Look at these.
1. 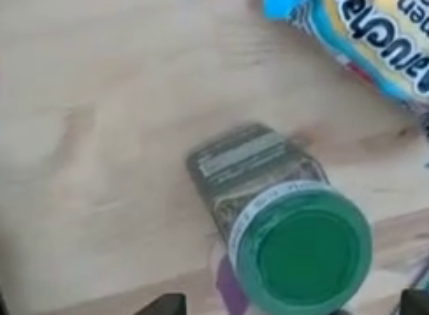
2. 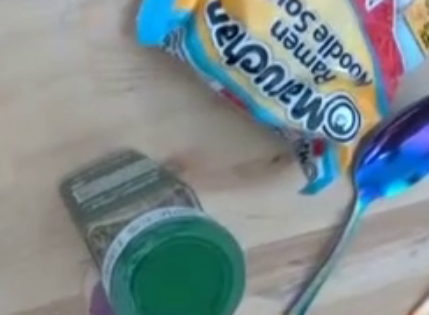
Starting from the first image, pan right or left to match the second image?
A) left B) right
B) right
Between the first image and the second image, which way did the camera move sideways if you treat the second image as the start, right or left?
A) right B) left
B) left
